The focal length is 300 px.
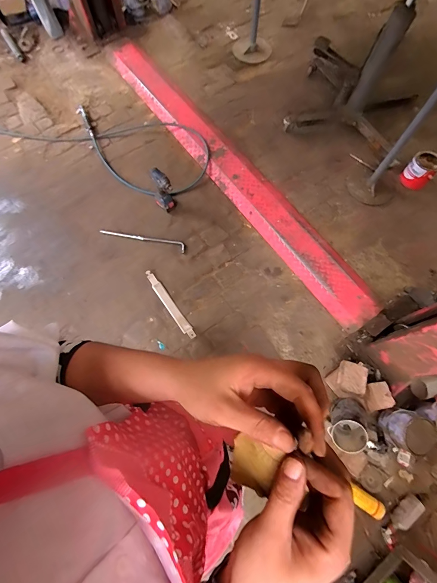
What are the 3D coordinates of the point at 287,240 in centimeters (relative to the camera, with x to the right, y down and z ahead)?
(38.3, -28.0, 165.0)

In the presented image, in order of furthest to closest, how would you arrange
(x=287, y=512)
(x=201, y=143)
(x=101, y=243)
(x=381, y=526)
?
1. (x=201, y=143)
2. (x=101, y=243)
3. (x=381, y=526)
4. (x=287, y=512)

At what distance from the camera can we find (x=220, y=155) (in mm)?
1861

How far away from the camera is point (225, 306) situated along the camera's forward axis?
1574mm

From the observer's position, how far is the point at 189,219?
173.2 cm

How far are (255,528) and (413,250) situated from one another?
6.059 feet

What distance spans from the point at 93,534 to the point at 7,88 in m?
2.747

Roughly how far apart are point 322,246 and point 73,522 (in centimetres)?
163.9

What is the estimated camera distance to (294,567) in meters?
0.208

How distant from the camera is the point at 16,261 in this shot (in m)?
1.595

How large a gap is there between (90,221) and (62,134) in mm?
669

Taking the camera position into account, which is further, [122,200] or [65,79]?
[65,79]

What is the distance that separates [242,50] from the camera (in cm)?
215.5

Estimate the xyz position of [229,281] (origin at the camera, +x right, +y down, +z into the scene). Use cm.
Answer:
(5.8, -5.4, 163.4)

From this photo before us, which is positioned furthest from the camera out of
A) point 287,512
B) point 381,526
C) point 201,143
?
point 201,143

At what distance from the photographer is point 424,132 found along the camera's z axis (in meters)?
1.924

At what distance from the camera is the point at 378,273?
1.596 m

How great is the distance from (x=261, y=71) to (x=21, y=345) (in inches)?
96.36

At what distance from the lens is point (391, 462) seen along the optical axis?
1339 mm

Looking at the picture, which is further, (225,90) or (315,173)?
(225,90)

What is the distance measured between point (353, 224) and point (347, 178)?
302 mm

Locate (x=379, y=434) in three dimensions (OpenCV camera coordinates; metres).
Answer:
(0.661, 0.586, 1.223)

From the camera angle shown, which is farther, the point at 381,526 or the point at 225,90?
the point at 225,90
